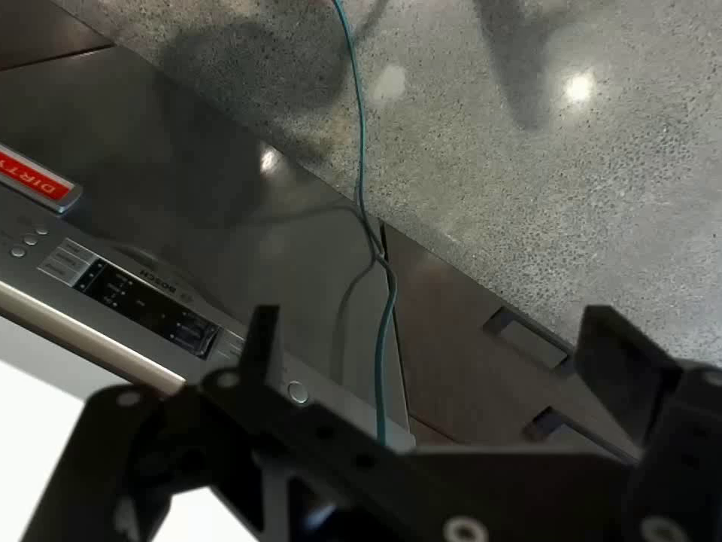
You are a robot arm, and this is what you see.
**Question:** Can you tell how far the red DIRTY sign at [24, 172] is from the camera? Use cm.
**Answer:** Estimated at 49.3 cm.

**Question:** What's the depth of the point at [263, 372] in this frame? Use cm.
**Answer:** Maybe 12.5 cm.

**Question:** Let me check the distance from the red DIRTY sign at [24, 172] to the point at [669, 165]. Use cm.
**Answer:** Best guess: 117.8 cm.

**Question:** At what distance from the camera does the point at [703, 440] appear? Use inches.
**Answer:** Roughly 3.7 in from the viewpoint.

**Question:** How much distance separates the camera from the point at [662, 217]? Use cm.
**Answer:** I'd say 123.8 cm.

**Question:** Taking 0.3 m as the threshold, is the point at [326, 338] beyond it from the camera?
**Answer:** Yes

